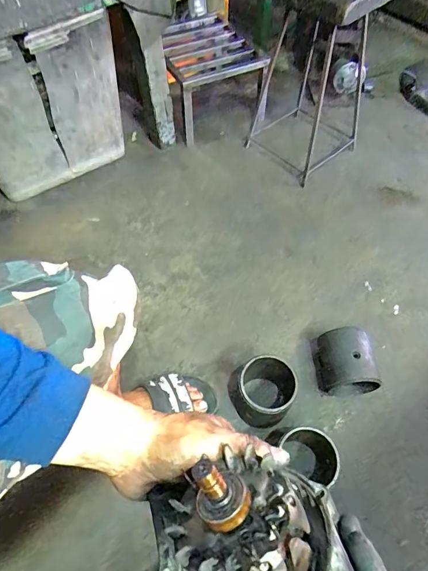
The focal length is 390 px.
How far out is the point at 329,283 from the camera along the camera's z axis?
3.282ft

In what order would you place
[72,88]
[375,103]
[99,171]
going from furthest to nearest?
[375,103] → [99,171] → [72,88]

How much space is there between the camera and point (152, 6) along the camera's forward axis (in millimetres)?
922

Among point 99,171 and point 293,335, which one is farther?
point 99,171

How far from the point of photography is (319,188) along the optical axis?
1167 mm

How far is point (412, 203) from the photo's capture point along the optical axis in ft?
3.756

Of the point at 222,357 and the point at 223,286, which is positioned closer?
the point at 222,357

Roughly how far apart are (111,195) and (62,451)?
94.9cm

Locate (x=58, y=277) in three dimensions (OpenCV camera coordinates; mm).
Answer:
(-148, -7, 380)

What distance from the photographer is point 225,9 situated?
52.81 inches

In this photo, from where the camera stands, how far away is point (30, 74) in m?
0.895

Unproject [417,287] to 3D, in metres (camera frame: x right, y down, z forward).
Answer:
(0.528, 0.006, 0.990)

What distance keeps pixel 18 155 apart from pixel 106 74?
0.308 metres

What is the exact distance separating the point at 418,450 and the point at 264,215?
2.236ft

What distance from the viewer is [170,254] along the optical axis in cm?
103.8

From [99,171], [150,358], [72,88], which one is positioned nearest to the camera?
[150,358]

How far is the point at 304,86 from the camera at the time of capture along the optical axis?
129.7cm

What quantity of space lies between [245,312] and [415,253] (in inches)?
20.38

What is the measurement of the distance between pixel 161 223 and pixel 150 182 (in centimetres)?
15.2

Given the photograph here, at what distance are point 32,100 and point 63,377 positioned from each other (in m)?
0.886

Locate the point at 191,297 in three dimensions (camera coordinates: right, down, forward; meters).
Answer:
(-0.054, 0.028, 0.966)

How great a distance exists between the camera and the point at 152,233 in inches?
42.52

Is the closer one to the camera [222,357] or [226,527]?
[226,527]
